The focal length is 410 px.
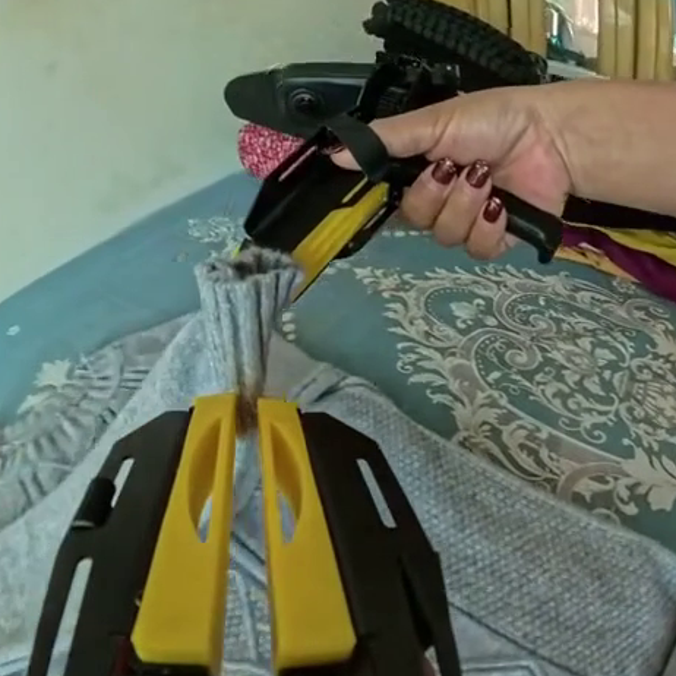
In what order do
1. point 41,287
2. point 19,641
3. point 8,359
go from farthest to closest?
point 41,287
point 8,359
point 19,641

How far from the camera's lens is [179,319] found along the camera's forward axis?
0.561 m

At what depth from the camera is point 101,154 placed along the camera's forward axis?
77.0 centimetres

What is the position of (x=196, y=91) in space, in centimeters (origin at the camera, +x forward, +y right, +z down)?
(89.9, -30.9, -62.5)

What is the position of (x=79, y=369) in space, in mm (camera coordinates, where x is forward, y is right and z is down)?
(492, -353, 33)

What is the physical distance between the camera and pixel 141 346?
1.684 ft

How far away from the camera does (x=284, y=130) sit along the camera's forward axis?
808 millimetres

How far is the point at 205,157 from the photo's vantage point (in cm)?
98.5

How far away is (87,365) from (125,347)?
0.061m

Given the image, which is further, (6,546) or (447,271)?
(447,271)

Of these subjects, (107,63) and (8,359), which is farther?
(107,63)

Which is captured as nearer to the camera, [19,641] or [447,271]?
[19,641]

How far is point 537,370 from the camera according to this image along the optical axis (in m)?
0.487

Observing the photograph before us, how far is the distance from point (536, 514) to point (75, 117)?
1011 millimetres

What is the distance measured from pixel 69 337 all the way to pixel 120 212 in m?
0.421

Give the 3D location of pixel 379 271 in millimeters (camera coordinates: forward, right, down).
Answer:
(648, 66, -104)

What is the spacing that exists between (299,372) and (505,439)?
9.21 inches

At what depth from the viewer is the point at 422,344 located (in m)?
0.521

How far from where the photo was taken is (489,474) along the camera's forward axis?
1.212 feet

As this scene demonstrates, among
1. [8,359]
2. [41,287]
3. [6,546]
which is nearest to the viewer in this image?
[6,546]

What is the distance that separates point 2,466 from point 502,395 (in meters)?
0.602

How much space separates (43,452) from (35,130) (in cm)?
67.0

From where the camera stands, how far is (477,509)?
34.2 centimetres
